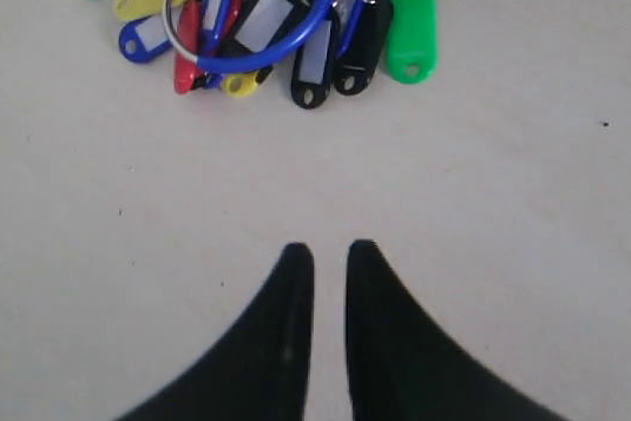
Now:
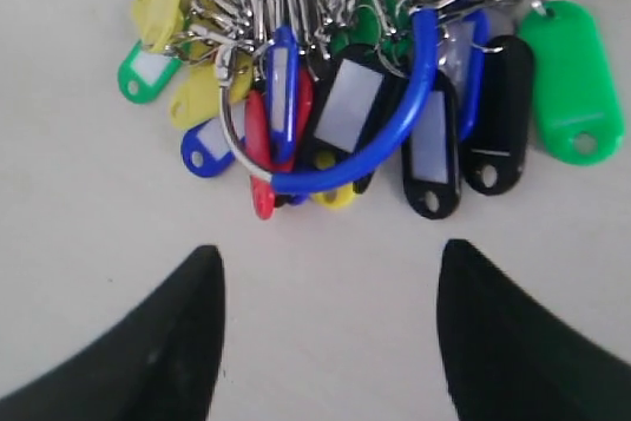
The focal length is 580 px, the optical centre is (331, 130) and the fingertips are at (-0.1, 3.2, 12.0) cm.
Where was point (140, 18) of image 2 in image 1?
out of view
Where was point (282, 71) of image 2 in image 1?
out of view
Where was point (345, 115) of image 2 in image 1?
[260, 26]
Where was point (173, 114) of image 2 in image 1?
[118, 8]
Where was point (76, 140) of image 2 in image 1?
[17, 20]
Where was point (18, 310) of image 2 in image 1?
out of view
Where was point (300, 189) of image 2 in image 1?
[218, 69]
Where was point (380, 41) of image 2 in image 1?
out of view
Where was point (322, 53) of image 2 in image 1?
out of view
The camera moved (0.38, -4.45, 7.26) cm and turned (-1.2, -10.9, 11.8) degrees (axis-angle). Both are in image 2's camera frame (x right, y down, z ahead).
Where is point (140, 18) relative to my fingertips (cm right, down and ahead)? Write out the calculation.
Match in image 1: out of view, so can't triangulate
Depth by eye ≈ 25.3 cm
Right of the camera = (x - centre x) * depth / focal length = (140 - 331) * 25.3 / 580 = -8.3 cm
Down from the camera = (y - centre y) * depth / focal length = (18 - 130) * 25.3 / 580 = -4.9 cm
Offset = (right, down, depth) - fingertips = (-8.3, -4.9, 25.3) - (-0.1, 3.2, 12.0) = (-8.2, -8.1, 13.3) cm
Would closing now pinch that exact spot? no
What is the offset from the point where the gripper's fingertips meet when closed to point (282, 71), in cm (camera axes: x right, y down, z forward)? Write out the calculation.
Match in image 1: out of view, so can't triangulate
Depth by eye ≈ 19.4 cm
Right of the camera = (x - centre x) * depth / focal length = (282 - 331) * 19.4 / 580 = -1.6 cm
Down from the camera = (y - centre y) * depth / focal length = (71 - 130) * 19.4 / 580 = -2.0 cm
Offset = (right, down, depth) - fingertips = (-1.6, -2.0, 19.4) - (-0.1, 3.2, 12.0) = (-1.5, -5.2, 7.4) cm
Would closing now pinch that exact spot? no
